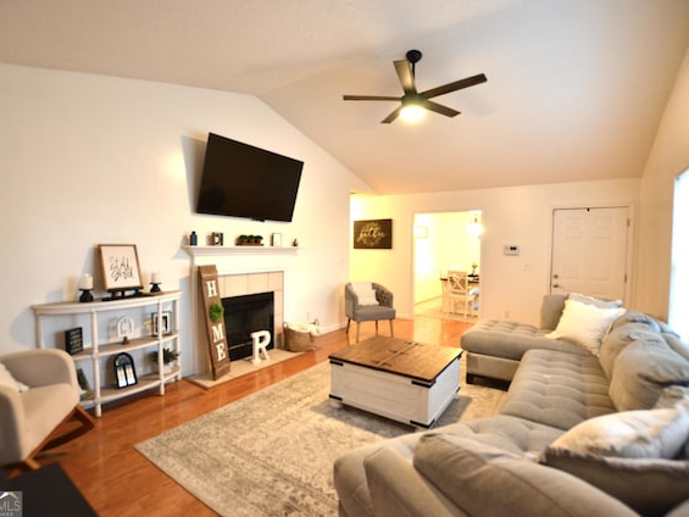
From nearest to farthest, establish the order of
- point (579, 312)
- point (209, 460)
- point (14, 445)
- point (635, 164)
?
point (14, 445), point (209, 460), point (579, 312), point (635, 164)

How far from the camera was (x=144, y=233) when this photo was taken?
10.5 ft

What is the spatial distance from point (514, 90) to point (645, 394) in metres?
2.97

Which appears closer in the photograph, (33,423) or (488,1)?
(33,423)

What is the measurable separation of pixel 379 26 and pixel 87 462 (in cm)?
368

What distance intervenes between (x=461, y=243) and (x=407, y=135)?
4.67 meters

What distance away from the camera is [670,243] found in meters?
3.07

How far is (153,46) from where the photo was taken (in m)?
2.50

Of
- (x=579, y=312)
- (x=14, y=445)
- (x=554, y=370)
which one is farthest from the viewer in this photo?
(x=579, y=312)

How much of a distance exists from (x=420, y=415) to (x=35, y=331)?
301 centimetres

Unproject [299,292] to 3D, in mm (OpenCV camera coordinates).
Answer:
(-657, 484, 4874)

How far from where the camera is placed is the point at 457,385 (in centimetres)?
310

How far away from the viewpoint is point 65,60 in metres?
2.48

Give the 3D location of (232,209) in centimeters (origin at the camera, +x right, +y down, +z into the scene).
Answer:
(-129, -57, 386)

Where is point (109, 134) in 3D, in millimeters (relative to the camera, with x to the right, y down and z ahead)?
(-2074, -1088, 2929)

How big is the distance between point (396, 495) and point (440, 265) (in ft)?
26.3

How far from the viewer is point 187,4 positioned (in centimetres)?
206

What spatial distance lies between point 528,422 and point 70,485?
2.00 m

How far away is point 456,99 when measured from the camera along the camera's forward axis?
3665 mm

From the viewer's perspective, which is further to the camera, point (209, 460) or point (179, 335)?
point (179, 335)

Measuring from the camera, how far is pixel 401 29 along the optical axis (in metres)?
2.71

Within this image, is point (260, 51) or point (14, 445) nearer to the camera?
point (14, 445)

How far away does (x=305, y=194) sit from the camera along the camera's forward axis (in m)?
4.94
